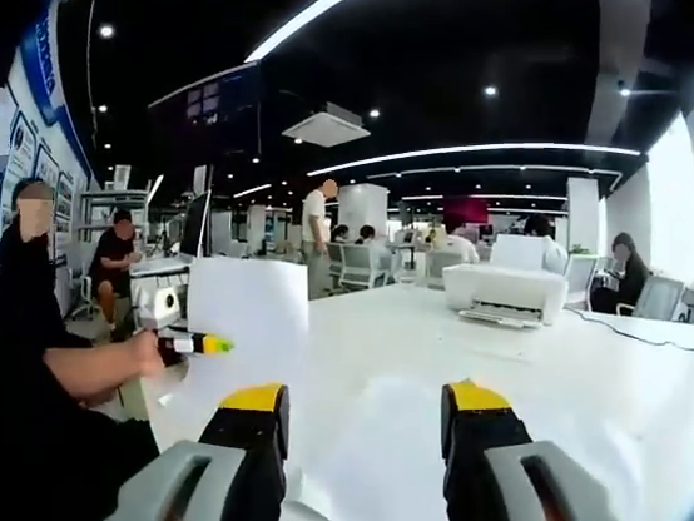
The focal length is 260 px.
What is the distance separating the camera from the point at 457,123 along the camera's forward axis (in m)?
3.319

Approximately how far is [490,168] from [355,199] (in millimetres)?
3096

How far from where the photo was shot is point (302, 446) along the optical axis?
0.791 feet

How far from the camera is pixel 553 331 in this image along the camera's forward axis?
1.829ft

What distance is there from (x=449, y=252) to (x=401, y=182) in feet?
12.560

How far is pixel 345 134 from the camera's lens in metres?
3.497

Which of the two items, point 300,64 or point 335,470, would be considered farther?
point 300,64

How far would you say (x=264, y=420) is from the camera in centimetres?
7.5

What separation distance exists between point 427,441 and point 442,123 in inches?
162.79

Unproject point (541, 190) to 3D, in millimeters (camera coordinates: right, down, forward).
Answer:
(4543, -1694, 4819)

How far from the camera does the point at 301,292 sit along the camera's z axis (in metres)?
0.403

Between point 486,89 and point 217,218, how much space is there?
13.550 feet

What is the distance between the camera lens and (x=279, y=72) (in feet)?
7.726

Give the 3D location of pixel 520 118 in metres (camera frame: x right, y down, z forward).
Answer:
(2.413, -2.061, 2.743)

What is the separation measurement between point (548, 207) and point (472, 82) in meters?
4.059

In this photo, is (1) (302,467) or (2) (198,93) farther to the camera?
(2) (198,93)

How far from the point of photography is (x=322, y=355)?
49.8cm

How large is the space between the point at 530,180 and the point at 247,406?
6.659m

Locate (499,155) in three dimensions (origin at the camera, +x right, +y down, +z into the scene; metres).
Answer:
(2.901, -2.061, 4.201)

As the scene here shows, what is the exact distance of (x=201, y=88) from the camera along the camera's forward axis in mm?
712

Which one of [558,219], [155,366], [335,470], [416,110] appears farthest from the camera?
[558,219]

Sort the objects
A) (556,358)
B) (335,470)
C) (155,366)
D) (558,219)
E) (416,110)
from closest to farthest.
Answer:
(335,470) → (155,366) → (556,358) → (416,110) → (558,219)

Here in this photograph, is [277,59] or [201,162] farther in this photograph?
[277,59]
